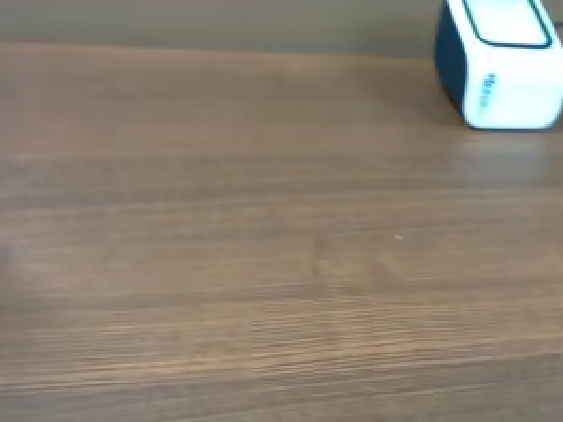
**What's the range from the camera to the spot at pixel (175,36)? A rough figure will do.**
Around 59cm.

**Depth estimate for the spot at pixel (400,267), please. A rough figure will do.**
35cm.

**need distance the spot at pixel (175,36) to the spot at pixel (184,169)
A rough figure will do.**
About 22cm.

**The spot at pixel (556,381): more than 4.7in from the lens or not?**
yes

